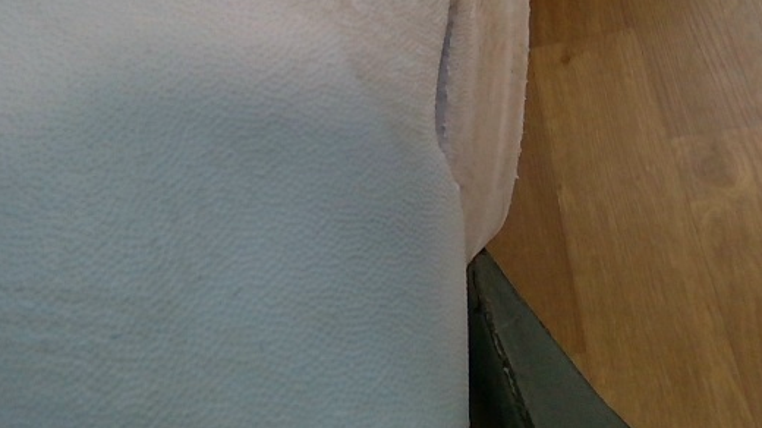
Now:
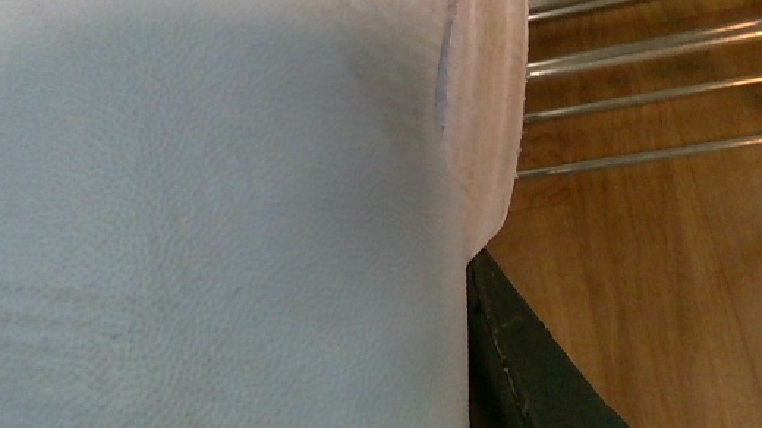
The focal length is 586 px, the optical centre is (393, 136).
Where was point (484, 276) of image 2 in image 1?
on the gripper
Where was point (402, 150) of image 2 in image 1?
moved
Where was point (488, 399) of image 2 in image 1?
on the gripper
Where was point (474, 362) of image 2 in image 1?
on the gripper
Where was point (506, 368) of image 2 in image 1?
on the gripper
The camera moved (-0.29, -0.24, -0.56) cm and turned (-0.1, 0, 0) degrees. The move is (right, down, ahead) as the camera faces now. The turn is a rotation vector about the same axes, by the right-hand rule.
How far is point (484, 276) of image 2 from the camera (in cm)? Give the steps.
In image 1: it moves with the camera, so can't triangulate
Depth ≈ 8.6 cm
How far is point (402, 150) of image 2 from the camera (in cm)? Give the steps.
In image 1: it moved, so can't triangulate
Depth ≈ 7.1 cm
